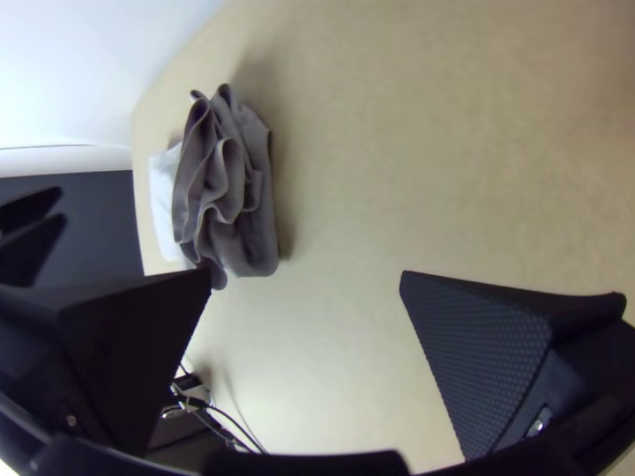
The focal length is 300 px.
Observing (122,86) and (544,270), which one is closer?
(544,270)

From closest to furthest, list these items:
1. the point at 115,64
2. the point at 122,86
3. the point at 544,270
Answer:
the point at 544,270, the point at 115,64, the point at 122,86

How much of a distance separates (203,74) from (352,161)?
301mm

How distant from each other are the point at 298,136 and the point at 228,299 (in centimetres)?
25.2

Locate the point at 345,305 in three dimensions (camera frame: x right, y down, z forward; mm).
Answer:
(25, 61, 266)

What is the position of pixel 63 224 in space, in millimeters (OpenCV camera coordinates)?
(-199, -3, 178)

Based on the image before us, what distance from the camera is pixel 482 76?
0.504 ft

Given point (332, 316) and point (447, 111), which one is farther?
point (332, 316)

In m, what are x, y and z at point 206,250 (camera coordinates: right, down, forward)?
(-0.107, 0.014, 0.282)

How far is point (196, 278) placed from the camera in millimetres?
93

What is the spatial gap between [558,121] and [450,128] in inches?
2.99

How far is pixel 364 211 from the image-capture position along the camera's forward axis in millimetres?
237

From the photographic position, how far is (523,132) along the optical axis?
0.146 meters

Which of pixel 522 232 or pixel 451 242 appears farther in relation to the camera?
pixel 451 242

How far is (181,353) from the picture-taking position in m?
0.083

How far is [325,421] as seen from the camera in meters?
0.313

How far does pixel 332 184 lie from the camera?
0.254m

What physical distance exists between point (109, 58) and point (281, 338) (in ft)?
1.853

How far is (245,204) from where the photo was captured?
301mm

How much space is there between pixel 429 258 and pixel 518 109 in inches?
4.67

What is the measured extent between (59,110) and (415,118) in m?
0.831

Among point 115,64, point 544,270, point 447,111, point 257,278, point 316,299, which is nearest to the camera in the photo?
point 544,270

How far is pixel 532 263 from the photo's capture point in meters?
0.156
